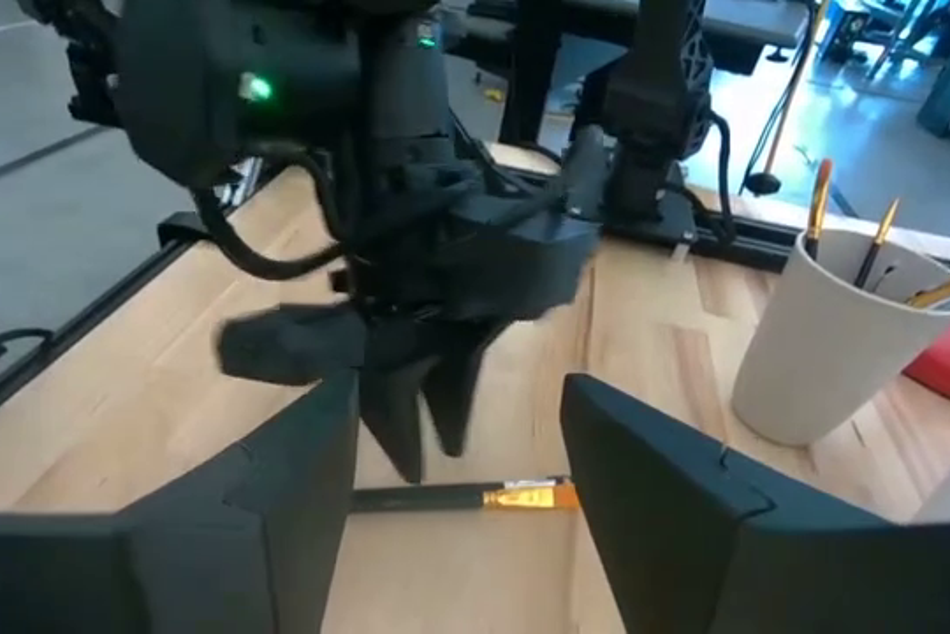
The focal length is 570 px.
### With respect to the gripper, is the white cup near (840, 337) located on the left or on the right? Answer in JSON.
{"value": "right"}

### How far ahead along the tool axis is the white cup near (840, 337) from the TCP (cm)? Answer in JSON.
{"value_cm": 19.0}

